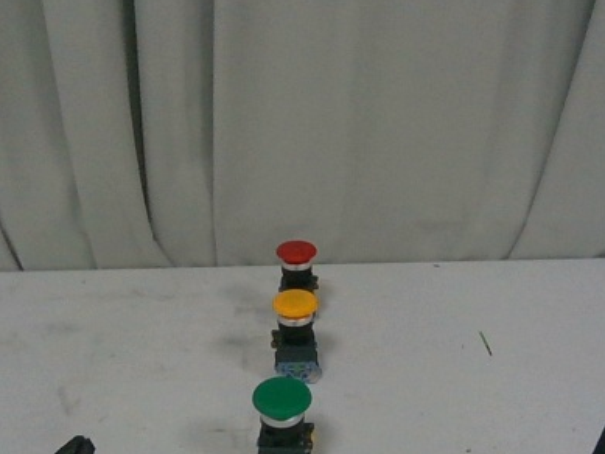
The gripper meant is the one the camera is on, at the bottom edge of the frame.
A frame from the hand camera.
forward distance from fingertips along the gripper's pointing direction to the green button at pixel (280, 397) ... 23.6 cm
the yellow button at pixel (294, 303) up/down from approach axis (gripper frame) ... 17.9 cm down
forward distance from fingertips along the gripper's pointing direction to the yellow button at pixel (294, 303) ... 34.8 cm
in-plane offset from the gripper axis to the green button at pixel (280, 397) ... 0.4 cm left, 18.3 cm down
